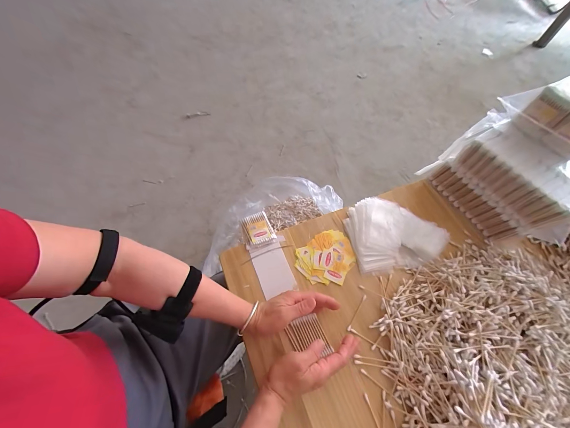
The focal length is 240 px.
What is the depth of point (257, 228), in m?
0.477
